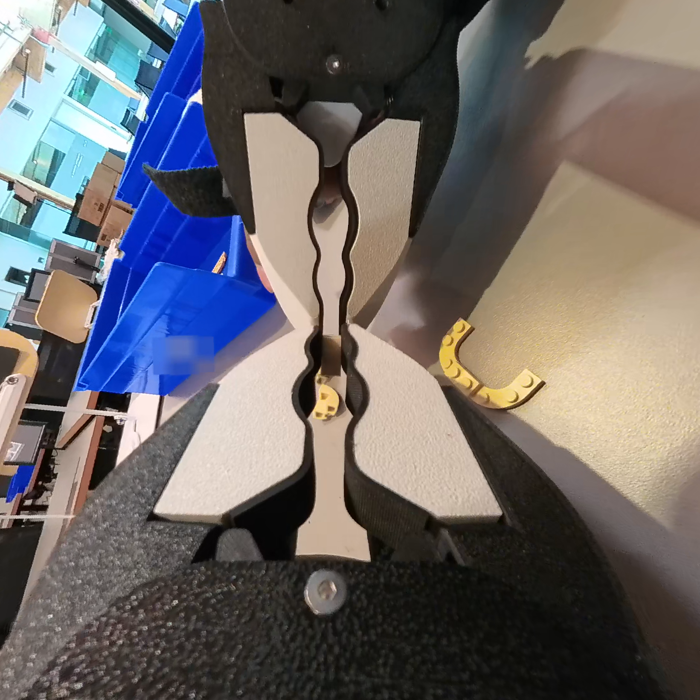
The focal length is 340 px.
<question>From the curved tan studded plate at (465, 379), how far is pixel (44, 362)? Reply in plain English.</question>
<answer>The distance from the curved tan studded plate at (465, 379) to pixel (44, 362) is 271.4 centimeters.</answer>
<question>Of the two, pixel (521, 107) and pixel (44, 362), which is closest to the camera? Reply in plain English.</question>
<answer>Checking pixel (521, 107) against pixel (44, 362), the one with less depth is pixel (521, 107).</answer>
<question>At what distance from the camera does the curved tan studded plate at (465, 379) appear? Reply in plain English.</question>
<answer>The camera is separated from the curved tan studded plate at (465, 379) by 15.4 centimeters.</answer>
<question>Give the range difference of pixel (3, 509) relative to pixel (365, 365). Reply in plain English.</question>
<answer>Relative to pixel (365, 365), pixel (3, 509) is further back by 441.3 centimeters.</answer>
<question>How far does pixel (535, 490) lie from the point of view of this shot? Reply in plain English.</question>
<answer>From where the picture was taken, pixel (535, 490) is about 6.9 centimeters away.</answer>
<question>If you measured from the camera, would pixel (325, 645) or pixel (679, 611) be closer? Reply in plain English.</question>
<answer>Comparing pixel (325, 645) with pixel (679, 611), the nearer to the camera is pixel (325, 645).</answer>
